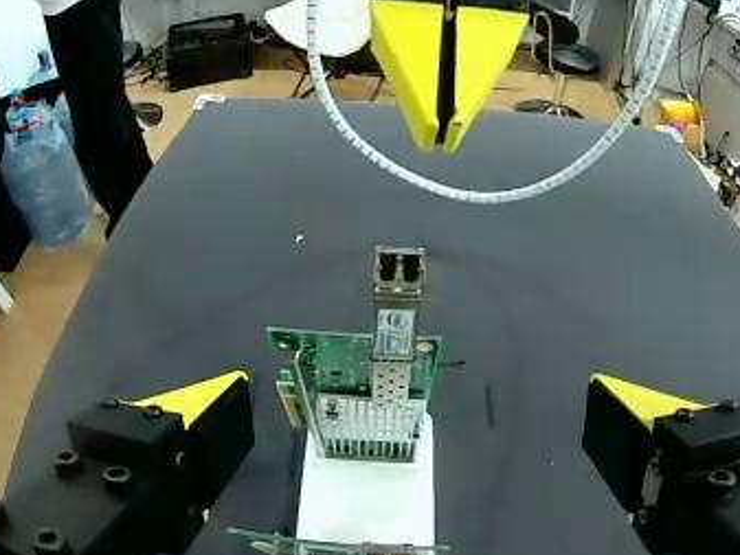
How far is the spot at [602, 253] from where the picture was taken in cm? Number only.

39.9

which of the boards at [354, 384] and the spot at [55, 185] does the camera see from farther away

spot at [55, 185]

Could you check which is nearer to the camera, the spot at [449, 365] or the spot at [442, 159]?

spot at [449, 365]

Quick one: depth of the spot at [554, 319] in cm? Number only.

35.3

How far back from the lens is the spot at [510, 378] in cm? Number only.

32.0

How far off is the spot at [264, 47] from whoever took this picture in cm? Number only.

252.6

